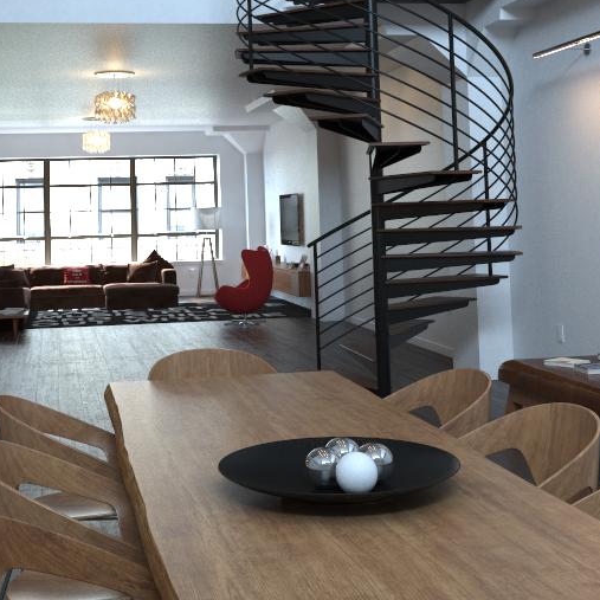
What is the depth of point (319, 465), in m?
2.518
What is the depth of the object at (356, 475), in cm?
249.4
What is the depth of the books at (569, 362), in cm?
648.2
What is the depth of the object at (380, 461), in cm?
258.0
